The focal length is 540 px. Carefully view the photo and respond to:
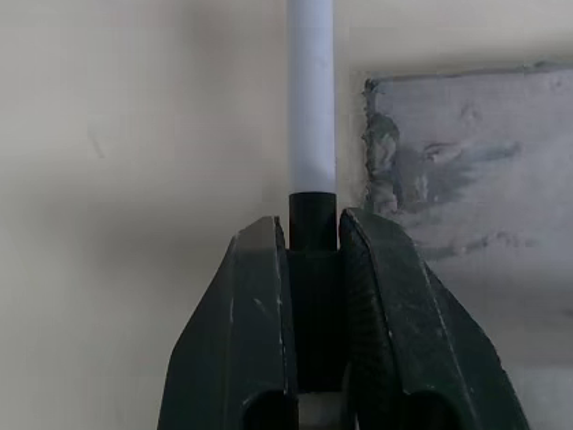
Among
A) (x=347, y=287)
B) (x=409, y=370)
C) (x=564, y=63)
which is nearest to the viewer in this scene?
(x=409, y=370)

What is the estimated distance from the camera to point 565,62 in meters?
0.118

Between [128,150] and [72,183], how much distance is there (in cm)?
1.5

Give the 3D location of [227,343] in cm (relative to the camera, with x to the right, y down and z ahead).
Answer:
(-0.7, 1.5, 6.6)

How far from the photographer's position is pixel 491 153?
0.112 m

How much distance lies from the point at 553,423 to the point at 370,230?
50mm

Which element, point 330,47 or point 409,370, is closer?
point 409,370

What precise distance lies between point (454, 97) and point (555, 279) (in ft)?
0.137

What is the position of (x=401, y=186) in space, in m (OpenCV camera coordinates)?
(0.024, -0.006, 0.112)

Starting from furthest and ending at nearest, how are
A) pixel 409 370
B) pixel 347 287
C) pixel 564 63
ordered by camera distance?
pixel 564 63
pixel 347 287
pixel 409 370

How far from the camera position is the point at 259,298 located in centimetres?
7.1

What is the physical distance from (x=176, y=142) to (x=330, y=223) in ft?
0.168

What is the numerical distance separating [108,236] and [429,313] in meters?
0.077

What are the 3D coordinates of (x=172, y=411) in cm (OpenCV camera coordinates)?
(-1.3, 2.2, 6.2)

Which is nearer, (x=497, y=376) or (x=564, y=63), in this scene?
(x=497, y=376)

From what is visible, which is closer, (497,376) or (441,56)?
(497,376)

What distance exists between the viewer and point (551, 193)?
11.0 centimetres

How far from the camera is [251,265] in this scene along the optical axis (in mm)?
76

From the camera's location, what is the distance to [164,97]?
0.418ft

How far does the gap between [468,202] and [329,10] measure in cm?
4.7

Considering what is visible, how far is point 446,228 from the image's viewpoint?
0.357ft

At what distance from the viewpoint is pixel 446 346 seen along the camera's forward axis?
0.066 metres

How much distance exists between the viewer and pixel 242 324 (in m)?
0.067
